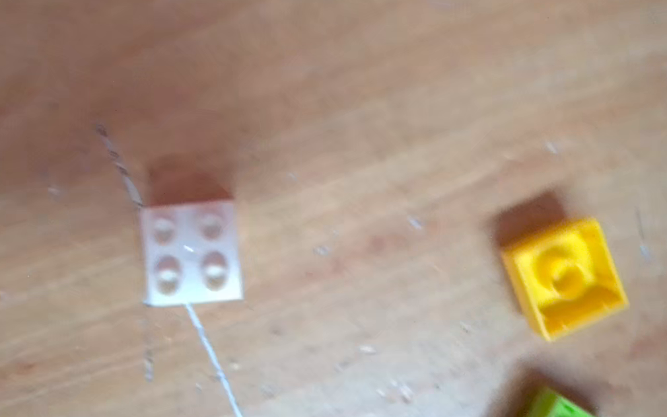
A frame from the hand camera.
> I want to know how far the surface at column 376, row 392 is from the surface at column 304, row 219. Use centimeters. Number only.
7.0
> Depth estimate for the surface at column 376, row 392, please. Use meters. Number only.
0.180
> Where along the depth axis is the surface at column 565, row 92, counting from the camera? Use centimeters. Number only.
18.9
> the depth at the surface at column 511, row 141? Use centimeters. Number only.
18.6
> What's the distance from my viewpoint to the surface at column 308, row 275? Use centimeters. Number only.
17.3
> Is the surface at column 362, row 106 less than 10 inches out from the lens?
yes
